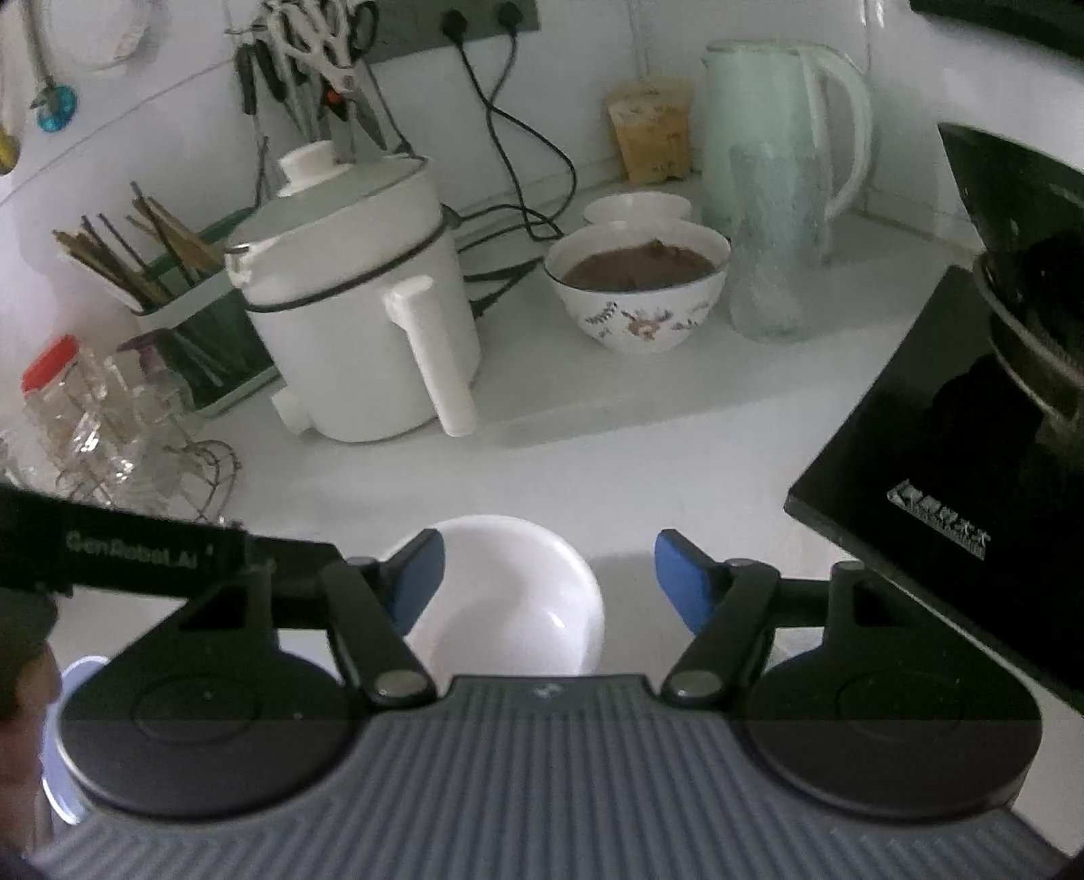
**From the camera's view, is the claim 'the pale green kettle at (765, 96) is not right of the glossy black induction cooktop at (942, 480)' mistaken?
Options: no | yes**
no

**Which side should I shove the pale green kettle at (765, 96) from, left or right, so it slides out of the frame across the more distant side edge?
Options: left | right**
right

